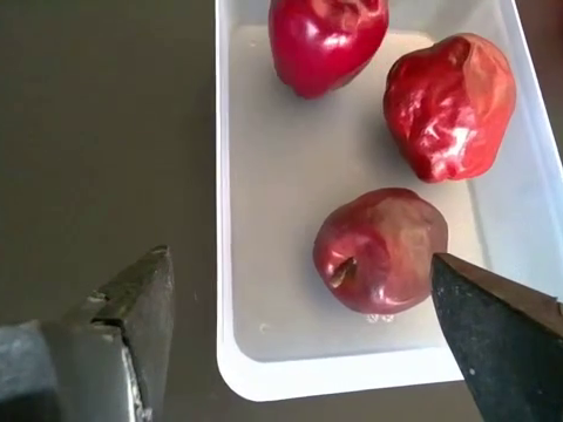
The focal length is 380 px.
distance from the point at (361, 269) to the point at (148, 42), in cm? The distance is about 22.3 cm.
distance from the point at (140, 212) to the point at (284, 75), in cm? The distance is about 12.7 cm.
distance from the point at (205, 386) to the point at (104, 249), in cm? The distance is about 10.2 cm.
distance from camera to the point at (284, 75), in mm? I'd estimate 246 mm.
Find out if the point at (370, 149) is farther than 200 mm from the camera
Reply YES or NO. YES
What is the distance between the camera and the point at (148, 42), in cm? Roughly 28.0 cm from the viewpoint.
